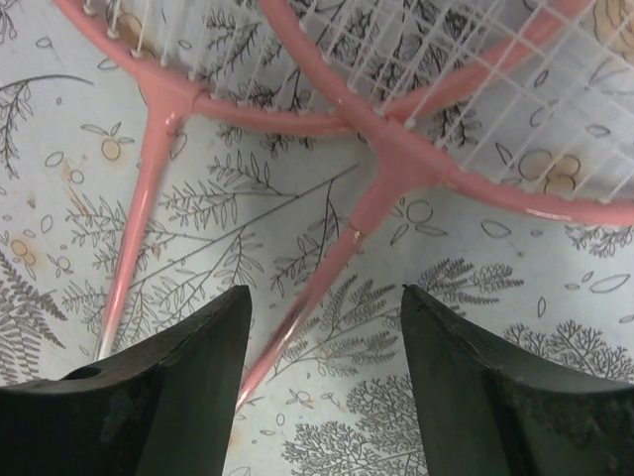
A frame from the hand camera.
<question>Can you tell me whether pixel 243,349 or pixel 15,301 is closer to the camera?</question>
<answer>pixel 243,349</answer>
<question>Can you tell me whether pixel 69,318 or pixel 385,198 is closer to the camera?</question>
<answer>pixel 385,198</answer>
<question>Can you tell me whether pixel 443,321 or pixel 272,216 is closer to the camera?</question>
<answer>pixel 443,321</answer>
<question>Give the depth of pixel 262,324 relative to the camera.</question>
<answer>about 17.5 centimeters</answer>
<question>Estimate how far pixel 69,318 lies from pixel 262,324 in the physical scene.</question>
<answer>about 10.2 centimeters</answer>
